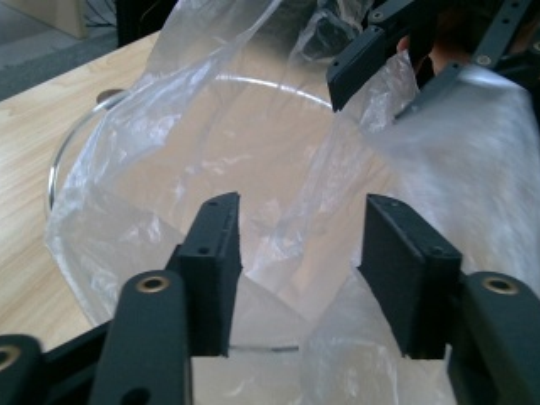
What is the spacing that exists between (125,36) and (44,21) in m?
0.653

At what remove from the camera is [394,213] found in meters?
0.092

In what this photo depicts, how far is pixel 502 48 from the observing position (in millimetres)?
159

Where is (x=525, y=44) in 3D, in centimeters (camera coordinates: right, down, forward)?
(12.0, -7.4, 17.1)

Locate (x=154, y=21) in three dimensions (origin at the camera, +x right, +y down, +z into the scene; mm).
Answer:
(-483, -759, 1525)

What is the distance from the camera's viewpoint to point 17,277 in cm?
26.9

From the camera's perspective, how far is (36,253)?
284 millimetres

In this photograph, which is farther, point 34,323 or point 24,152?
point 24,152

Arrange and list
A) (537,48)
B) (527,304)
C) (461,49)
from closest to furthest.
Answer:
(527,304) → (537,48) → (461,49)

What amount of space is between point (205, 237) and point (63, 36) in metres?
2.100

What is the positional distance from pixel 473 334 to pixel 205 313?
50 millimetres

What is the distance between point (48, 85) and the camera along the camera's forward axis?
430 mm

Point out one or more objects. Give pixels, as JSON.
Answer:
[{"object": "clear plastic bag", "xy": [459, 169]}]

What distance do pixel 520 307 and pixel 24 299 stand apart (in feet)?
0.980

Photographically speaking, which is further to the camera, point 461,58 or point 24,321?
point 24,321

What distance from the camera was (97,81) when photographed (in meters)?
0.454

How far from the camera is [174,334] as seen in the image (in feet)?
0.178

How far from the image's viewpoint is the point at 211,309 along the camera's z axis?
7.5 cm
